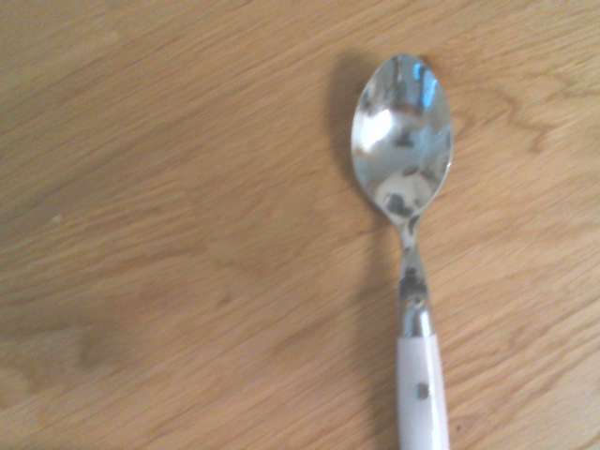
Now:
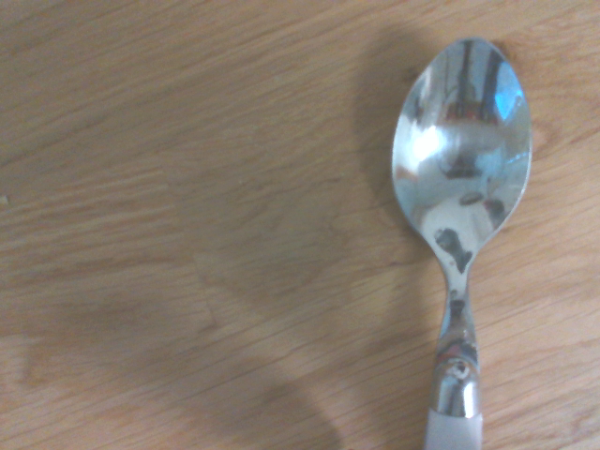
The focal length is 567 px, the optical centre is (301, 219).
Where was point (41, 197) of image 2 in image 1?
[86, 213]
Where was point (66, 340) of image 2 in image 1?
[115, 322]
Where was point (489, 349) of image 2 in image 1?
[439, 290]
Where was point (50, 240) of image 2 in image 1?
[96, 245]
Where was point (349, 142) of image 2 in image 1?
[317, 145]
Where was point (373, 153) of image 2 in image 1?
[336, 151]
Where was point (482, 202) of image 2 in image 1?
[419, 171]
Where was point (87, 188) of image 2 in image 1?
[121, 202]
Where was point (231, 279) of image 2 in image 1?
[239, 259]
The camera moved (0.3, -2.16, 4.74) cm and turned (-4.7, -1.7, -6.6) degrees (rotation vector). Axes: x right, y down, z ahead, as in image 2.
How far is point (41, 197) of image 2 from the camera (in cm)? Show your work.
Same point in image 1: (86, 213)
Lens distortion: small
With the camera's turn undone = (86, 213) rotated by (4.7, 1.7, 6.6) degrees = (109, 143)
Parallax in x = 109 - 41 = 68 px
Pixels from centre = 109 - 301 = -192 px
Depth = (focal length * move right - pixels from centre * move ahead) / parallax = (567 * 0.3 - (-192) * 4.74) / 68 = (170.1 - (-910.08)) / 68 = 1080.18 / 68 = 15.9 cm
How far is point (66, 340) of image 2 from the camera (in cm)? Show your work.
Same point in image 1: (115, 322)
Lens distortion: small
With the camera's turn undone = (115, 322) rotated by (4.7, 1.7, 6.6) degrees = (127, 253)
Parallax in y = 253 - 340 = -87 px
Pixels from centre = 253 - 219 = 34 px
Depth = (focal length * move down - pixels from centre * move ahead) / parallax = (567 * (-2.16) - 34 * 4.74) / (-87) = (-1224.72 - 161.16) / (-87) = -1385.88 / (-87) = 15.9 cm
